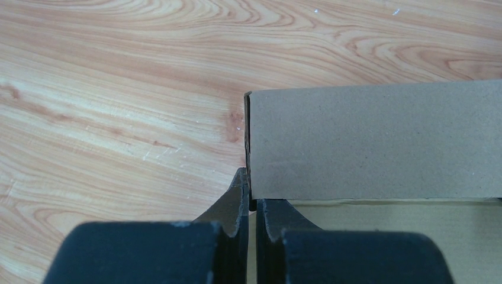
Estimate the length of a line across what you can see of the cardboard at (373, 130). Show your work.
Actual span ≈ 4.5 cm
Edge pixels: (373, 86), (375, 197)
Span in the image = √((375 - 373)² + (197 - 86)²) = 111 px
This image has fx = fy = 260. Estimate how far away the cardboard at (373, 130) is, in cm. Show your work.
Distance from the camera = focal length × actual span / span in the image = 260 × 4.5 / 111 = 10.5 cm
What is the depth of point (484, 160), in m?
0.09
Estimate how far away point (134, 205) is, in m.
0.21
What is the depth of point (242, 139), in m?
0.20
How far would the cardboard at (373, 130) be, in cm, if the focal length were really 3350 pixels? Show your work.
Distance from the camera = focal length × actual span / span in the image = 3350 × 4.5 / 111 = 135.8 cm
